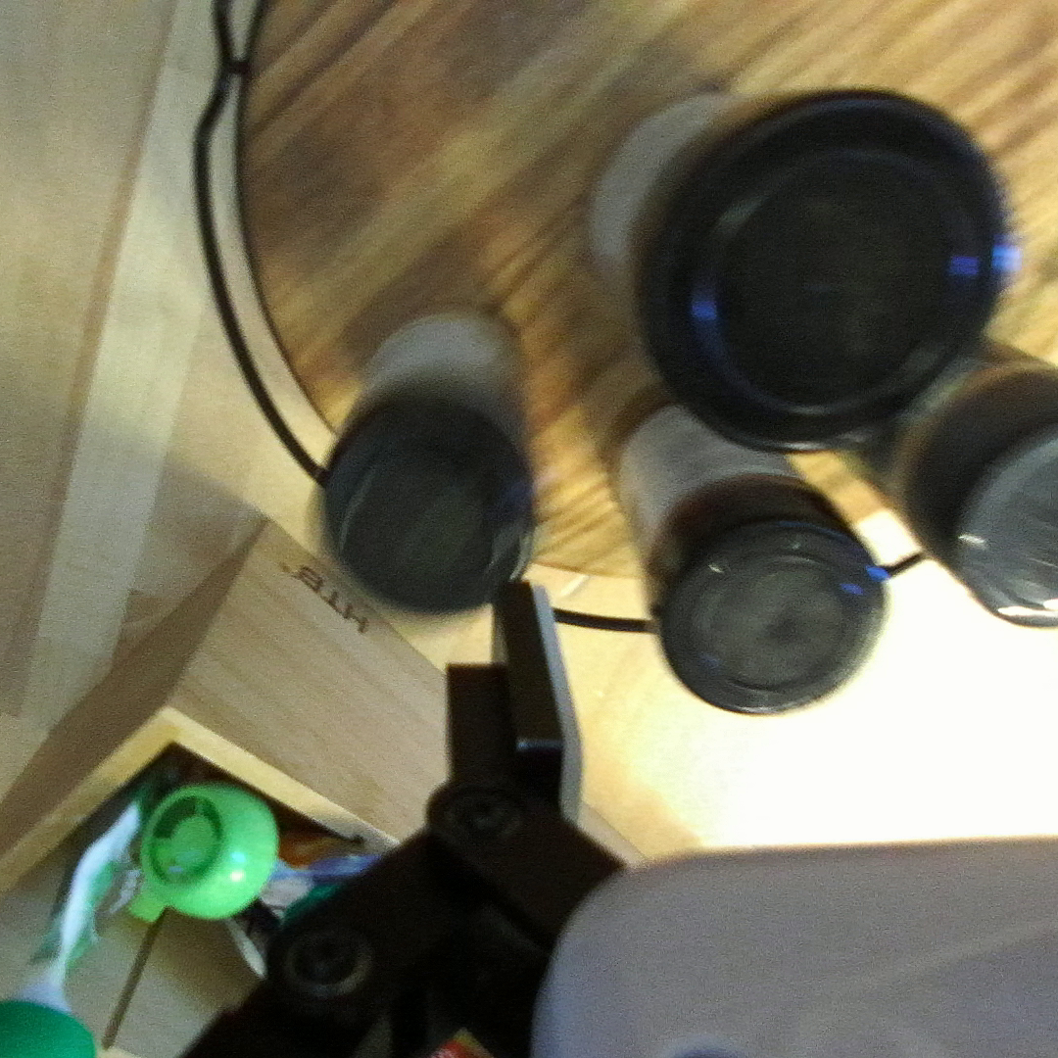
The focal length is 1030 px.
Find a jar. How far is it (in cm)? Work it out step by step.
Location: (765, 578)
Opposite edges: (654, 624), (816, 491)
Apparent size = √((816 − 654)² + (624 − 491)²) = 210 px
Actual size ≈ 4.2 cm
Depth = focal length × actual size ÷ apparent size = 1030 × 4.2 ÷ 210 = 20.6 cm
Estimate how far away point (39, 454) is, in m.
0.34
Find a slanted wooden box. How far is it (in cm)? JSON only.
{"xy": [275, 689], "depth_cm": 27.8}
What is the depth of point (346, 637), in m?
0.33
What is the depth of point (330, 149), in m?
0.27
